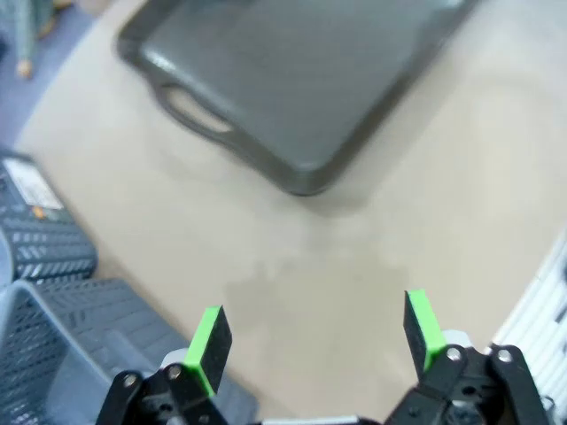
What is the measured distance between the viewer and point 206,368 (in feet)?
0.34

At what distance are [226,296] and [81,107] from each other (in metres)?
0.28

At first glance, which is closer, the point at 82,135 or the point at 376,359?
the point at 376,359

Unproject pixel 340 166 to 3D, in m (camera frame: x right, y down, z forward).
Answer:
(0.044, -0.041, 0.254)

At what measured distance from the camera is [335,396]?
0.891 ft

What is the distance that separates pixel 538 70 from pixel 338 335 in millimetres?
356

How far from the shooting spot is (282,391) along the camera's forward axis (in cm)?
27.7

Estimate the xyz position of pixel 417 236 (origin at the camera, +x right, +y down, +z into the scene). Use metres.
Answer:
(0.116, 0.017, 0.267)

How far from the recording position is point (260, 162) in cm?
26.0

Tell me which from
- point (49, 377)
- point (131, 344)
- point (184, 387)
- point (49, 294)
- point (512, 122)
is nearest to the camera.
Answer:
point (184, 387)

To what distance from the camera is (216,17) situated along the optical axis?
28.9cm

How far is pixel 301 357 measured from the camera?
0.905 ft

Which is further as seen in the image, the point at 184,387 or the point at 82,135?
the point at 82,135

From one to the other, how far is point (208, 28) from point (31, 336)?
35.3cm

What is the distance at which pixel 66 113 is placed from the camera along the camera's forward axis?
1.030 feet

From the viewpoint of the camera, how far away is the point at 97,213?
0.30 meters

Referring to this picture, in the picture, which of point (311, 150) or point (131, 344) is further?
point (311, 150)

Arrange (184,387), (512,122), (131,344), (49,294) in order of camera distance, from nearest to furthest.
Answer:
(184,387) → (49,294) → (131,344) → (512,122)

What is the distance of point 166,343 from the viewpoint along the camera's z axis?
25.6 cm

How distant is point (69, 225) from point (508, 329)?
1.925 ft

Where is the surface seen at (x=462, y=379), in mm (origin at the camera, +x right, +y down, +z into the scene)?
(54, 49, 79)

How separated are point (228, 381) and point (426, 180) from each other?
0.26 meters

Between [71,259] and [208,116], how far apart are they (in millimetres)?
189
